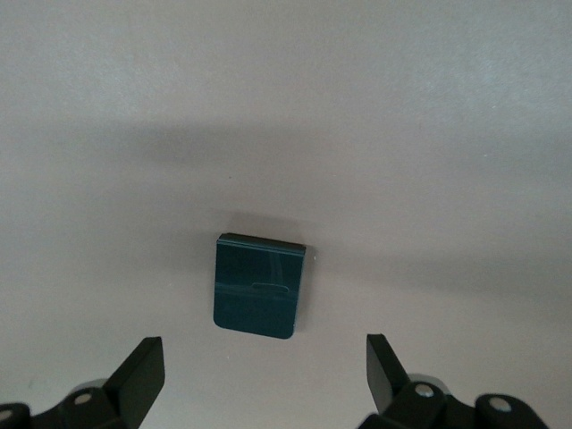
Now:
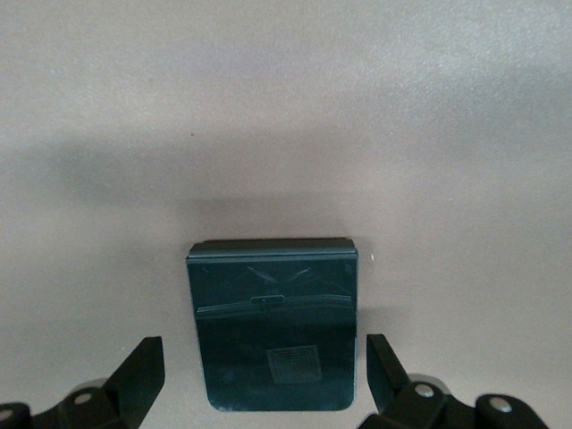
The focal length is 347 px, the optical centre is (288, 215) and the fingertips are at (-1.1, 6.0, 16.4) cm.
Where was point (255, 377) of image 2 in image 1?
[241, 312]
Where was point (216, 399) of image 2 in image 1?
[218, 318]
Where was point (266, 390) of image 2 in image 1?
[246, 320]
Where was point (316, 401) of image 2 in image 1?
[272, 331]
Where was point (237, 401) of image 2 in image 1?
[229, 323]
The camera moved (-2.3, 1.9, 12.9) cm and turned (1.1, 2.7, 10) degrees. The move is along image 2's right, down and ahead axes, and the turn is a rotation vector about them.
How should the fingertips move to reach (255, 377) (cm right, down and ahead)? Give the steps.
In image 1: (241, 312)
Lens distortion: small
Without the rotation = (241, 312) rotated by (-1.1, -2.7, -10) degrees = (242, 328)
Disparity in y = 328 - 377 = -49 px
Pixels from centre = 328 - 215 = 113 px
Depth = (focal length × move down - pixels from centre × move ahead) / disparity = (347 × 1.9 - 113 × 12.9) / (-49) = (659.3 - 1457.7) / (-49) = -798.4 / (-49) = 16.3 cm
Right of the camera = (x - centre x) × depth / focal length = (255 - 288) × 16.3 / 347 = -1.6 cm
Down from the camera = (y - centre y) × depth / focal length = (377 - 215) × 16.3 / 347 = 7.6 cm
Offset = (right, down, depth) - fingertips = (-1.6, 7.6, 16.3) - (-1.1, 6.0, 16.4) = (-0.5, 1.6, -0.1) cm
If I closed now, would that point be between the fingertips? maybe
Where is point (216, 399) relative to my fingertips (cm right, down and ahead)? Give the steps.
In image 1: (218, 318)
Lens distortion: small
Without the rotation = (218, 318) rotated by (-1.1, -2.7, -10) degrees = (220, 339)
Disparity in y = 339 - 399 = -60 px
Pixels from centre = 339 - 215 = 124 px
Depth = (focal length × move down - pixels from centre × move ahead) / disparity = (347 × 1.9 - 124 × 12.9) / (-60) = (659.3 - 1599.6) / (-60) = -940.3 / (-60) = 15.7 cm
Right of the camera = (x - centre x) × depth / focal length = (216 - 288) × 15.7 / 347 = -3.3 cm
Down from the camera = (y - centre y) × depth / focal length = (399 - 215) × 15.7 / 347 = 8.3 cm
Offset = (right, down, depth) - fingertips = (-3.3, 8.3, 15.7) - (-1.1, 6.0, 16.4) = (-2.2, 2.3, -0.7) cm
If I closed now, would that point be between the fingertips? no
